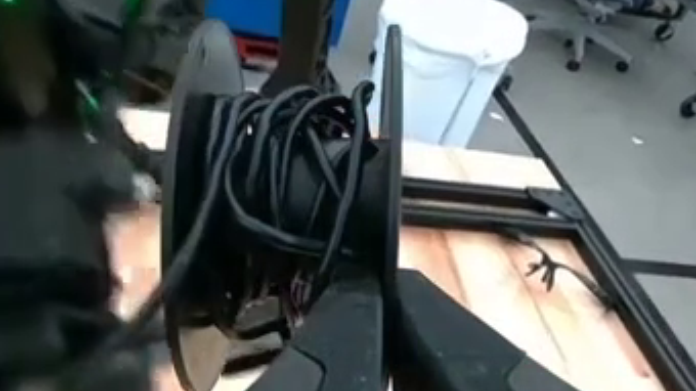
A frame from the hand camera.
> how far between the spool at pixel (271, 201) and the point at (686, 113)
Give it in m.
3.74 meters
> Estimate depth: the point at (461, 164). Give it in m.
0.91 meters
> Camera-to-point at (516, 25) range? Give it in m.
1.95 meters
